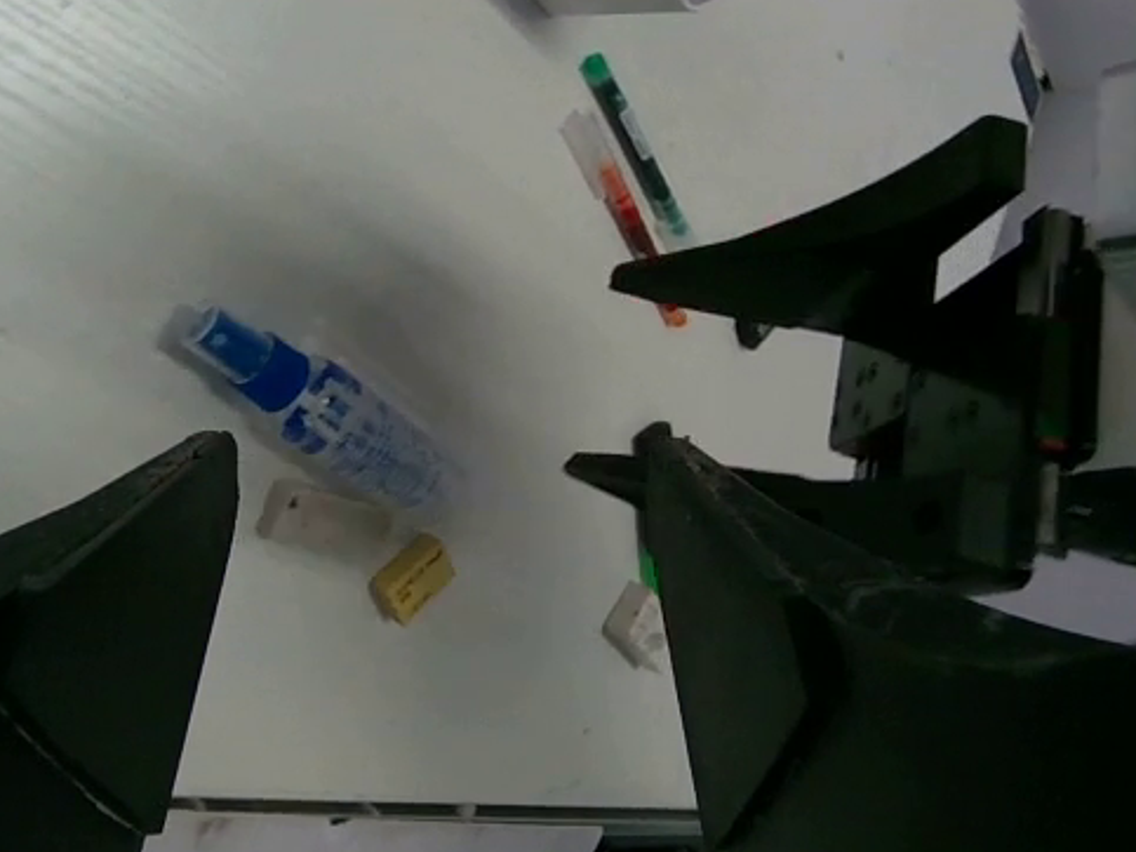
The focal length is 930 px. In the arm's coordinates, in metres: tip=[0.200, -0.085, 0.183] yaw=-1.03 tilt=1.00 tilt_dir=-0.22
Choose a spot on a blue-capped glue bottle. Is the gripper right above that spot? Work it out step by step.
Blue-capped glue bottle: pixel (313, 436)
Going straight down, the gripper lands at: (22, 317)
Offset right in the picture ≈ 0.083 m
Offset up in the picture ≈ -0.050 m
Picture right, in the arm's axes = (cos(yaw), sin(yaw)) = (cos(-1.03), sin(-1.03)) = (0.515, -0.857)
Picture up, in the arm's axes = (-sin(yaw), cos(yaw)) = (0.857, 0.515)
Move = offset right · picture right + offset up · picture up = 0.083 · (0.515, -0.857) + (-0.050) · (0.857, 0.515) = (0.000, -0.097) m
Target = tip + move = (0.200, -0.085) + (0.000, -0.097) = (0.200, -0.182) m
Distance to move = √(0.000² + (-0.097)²) = 0.097 m
Lined up (within 0.02 m)? 0.097 ≥ 0.02, so no
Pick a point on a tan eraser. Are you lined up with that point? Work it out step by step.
Tan eraser: pixel (408, 577)
Going straight down, the gripper lands at: (22, 317)
Offset right in the picture ≈ 0.136 m
Offset up in the picture ≈ -0.127 m
Picture right, in the arm's axes = (cos(yaw), sin(yaw)) = (cos(-1.03), sin(-1.03)) = (0.515, -0.857)
Picture up, in the arm's axes = (-sin(yaw), cos(yaw)) = (0.857, 0.515)
Move = offset right · picture right + offset up · picture up = 0.136 · (0.515, -0.857) + (-0.127) · (0.857, 0.515) = (-0.039, -0.182) m
Target = tip + move = (0.200, -0.085) + (-0.039, -0.182) = (0.161, -0.267) m
Distance to move = √((-0.039)² + (-0.182)²) = 0.186 m
Lined up (within 0.02 m)? 0.186 ≥ 0.02, so no
